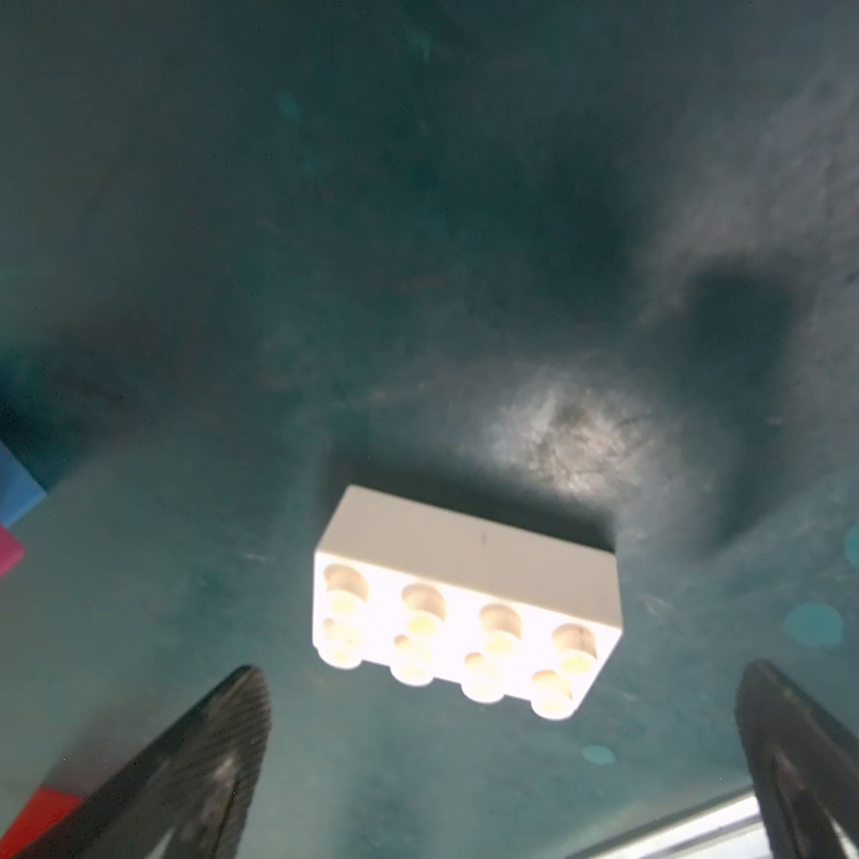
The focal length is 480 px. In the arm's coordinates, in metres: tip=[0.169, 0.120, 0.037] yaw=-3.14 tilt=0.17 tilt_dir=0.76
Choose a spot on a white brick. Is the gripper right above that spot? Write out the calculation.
White brick: pixel (464, 602)
Going straight down, the gripper lands at: (496, 651)
Gap right in the image ≈ -0.007 m
Gap up in the image ≈ 0.011 m
Image right, in the arm's axes = (cos(yaw), sin(yaw)) = (cos(-3.14), sin(-3.14)) = (-1.000, -0.002)
Image up, in the arm's axes = (-sin(yaw), cos(yaw)) = (0.002, -1.000)
Move = gap right · image right + gap up · image up = -0.007 · (-1.000, -0.002) + 0.011 · (0.002, -1.000) = (0.007, -0.011) m
Goal = tip + move = (0.169, 0.120) + (0.007, -0.011) = (0.176, 0.109) m
Length of the move = √(0.007² + (-0.011)²) = 0.013 m
Lined up (within 0.02 m)? 0.013 < 0.02, so yes
